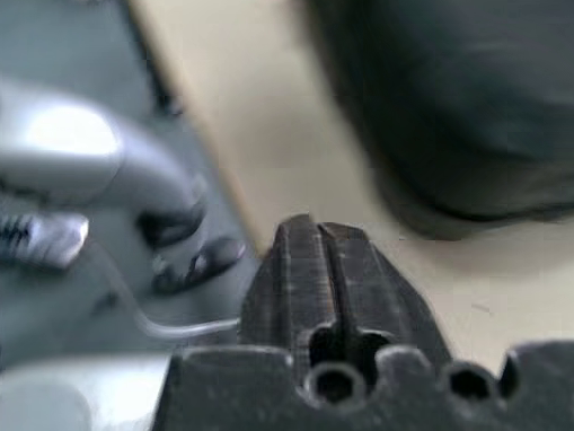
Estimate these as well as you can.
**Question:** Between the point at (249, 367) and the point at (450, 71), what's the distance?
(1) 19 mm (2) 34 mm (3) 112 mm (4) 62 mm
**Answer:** 3

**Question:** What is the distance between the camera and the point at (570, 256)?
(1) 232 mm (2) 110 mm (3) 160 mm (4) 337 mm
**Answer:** 3

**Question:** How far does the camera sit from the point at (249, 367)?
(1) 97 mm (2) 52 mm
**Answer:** 2

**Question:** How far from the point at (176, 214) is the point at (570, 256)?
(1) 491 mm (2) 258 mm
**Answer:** 1

